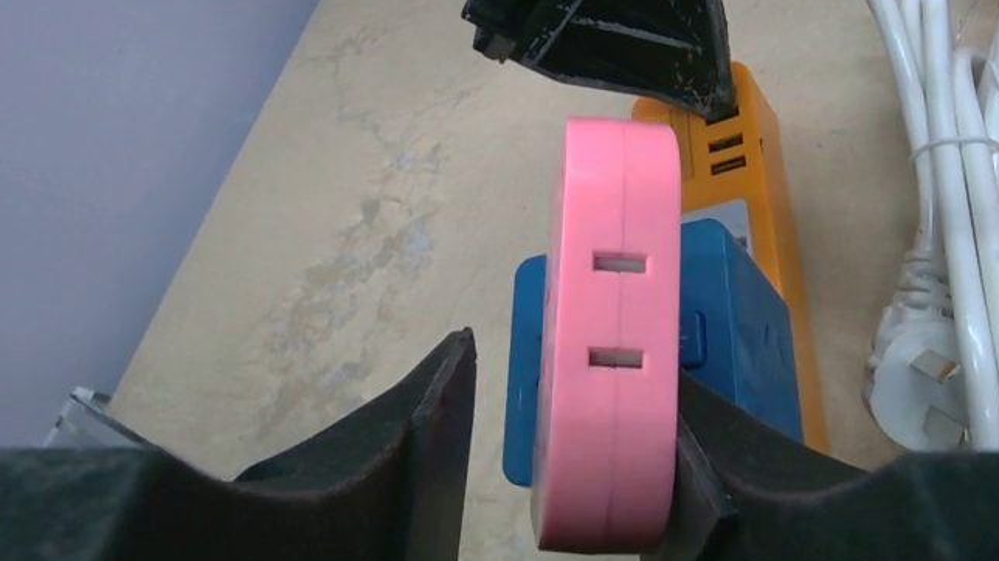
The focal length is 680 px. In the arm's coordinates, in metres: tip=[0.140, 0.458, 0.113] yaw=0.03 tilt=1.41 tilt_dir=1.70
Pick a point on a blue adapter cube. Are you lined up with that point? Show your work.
Blue adapter cube: pixel (734, 329)
Spot straight below the gripper: (722, 464)
Offset right in the image ~ 0.037 m
Offset up in the image ~ 0.004 m
Image right, in the arm's axes = (cos(yaw), sin(yaw)) = (cos(0.03), sin(0.03)) = (1.000, 0.030)
Image up, in the arm's axes = (-sin(yaw), cos(yaw)) = (-0.030, 1.000)
Move = offset right * image right + offset up * image up = 0.037 * (1.000, 0.030) + 0.004 * (-0.030, 1.000) = (0.037, 0.005) m
New position = tip + move = (0.140, 0.458) + (0.037, 0.005) = (0.177, 0.463) m
Length of the move = sqrt(0.037**2 + 0.005**2) = 0.037 m
Lined up (within 0.02 m)? 0.037 >= 0.02, so no
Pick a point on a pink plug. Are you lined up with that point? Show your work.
Pink plug: pixel (615, 329)
Spot straight below the gripper: (722, 464)
Offset right in the image ~ 0.037 m (measured parallel to the ground, though from here the point appears left of the landing spot)
Offset up in the image ~ -0.018 m (measured parallel to the ground, though from here the point appears above the landing spot)
Image right, in the arm's axes = (cos(yaw), sin(yaw)) = (cos(0.03), sin(0.03)) = (1.000, 0.030)
Image up, in the arm's axes = (-sin(yaw), cos(yaw)) = (-0.030, 1.000)
Move = offset right * image right + offset up * image up = 0.037 * (1.000, 0.030) + (-0.018) * (-0.030, 1.000) = (0.038, -0.017) m
New position = tip + move = (0.140, 0.458) + (0.038, -0.017) = (0.178, 0.441) m
Length of the move = sqrt(0.038**2 + (-0.017)**2) = 0.042 m
Lined up (within 0.02 m)? 0.042 >= 0.02, so no
